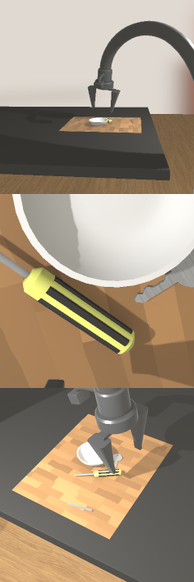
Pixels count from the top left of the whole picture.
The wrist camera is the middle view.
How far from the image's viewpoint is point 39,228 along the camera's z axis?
0.147m

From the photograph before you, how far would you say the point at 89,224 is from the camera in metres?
0.160

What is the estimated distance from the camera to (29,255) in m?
0.169

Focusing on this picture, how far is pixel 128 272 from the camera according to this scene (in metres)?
0.156

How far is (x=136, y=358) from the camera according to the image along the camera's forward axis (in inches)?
7.73
